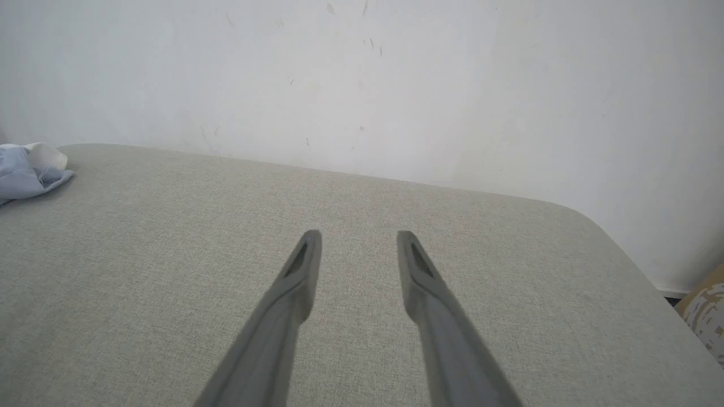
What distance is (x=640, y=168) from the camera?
55.5cm

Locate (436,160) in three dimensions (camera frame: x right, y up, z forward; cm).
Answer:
(17.0, 9.4, 62.7)

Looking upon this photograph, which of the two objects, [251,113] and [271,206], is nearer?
[271,206]

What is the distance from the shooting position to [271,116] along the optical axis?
632mm

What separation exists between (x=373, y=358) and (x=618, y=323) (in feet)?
0.867

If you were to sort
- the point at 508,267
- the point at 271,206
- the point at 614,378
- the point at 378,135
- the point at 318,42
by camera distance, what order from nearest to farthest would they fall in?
the point at 614,378 < the point at 508,267 < the point at 271,206 < the point at 318,42 < the point at 378,135

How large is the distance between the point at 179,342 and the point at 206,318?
2.6 centimetres

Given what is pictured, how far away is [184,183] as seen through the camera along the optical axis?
0.419 metres

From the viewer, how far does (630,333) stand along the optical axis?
0.272m

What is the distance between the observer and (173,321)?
0.239m

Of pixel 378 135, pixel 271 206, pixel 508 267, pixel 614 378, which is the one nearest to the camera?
pixel 614 378

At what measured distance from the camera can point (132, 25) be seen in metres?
0.563

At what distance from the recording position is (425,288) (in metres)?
0.082

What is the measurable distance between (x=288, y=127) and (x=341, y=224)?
1.222 feet

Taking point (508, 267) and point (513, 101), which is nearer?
point (508, 267)

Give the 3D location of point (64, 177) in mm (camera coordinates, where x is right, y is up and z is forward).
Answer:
(-445, 38, 400)

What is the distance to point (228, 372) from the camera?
6.1cm

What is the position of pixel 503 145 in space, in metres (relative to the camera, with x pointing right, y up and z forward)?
(0.301, 0.119, 0.585)

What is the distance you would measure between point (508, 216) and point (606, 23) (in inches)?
14.35

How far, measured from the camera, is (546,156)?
1.905 ft

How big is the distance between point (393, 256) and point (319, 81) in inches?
16.49

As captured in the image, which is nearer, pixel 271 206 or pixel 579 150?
pixel 271 206

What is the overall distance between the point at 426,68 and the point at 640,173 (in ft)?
1.647
